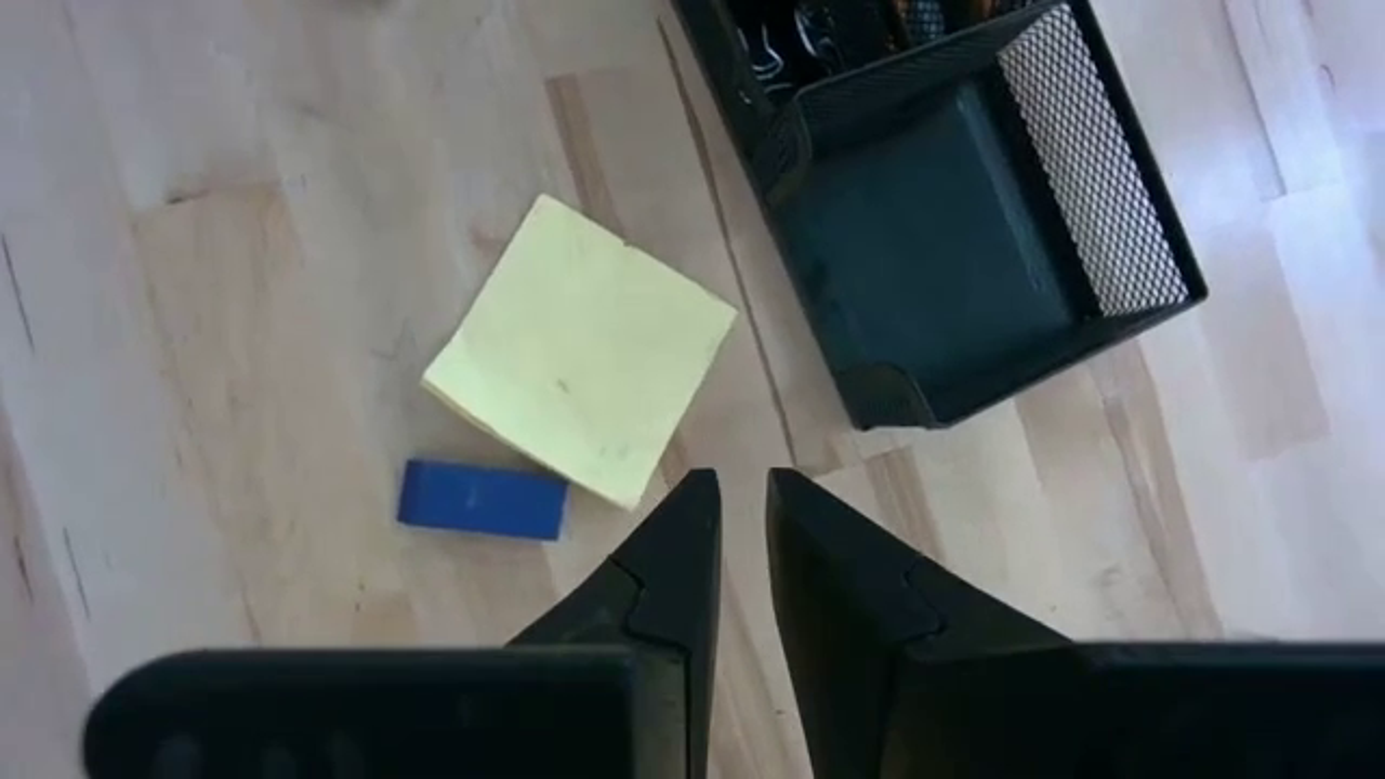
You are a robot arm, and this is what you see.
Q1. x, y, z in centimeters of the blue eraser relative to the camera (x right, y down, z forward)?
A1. (-6.7, 3.5, 21.5)

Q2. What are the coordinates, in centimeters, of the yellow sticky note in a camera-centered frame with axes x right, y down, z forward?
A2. (-3.6, -0.8, 22.8)

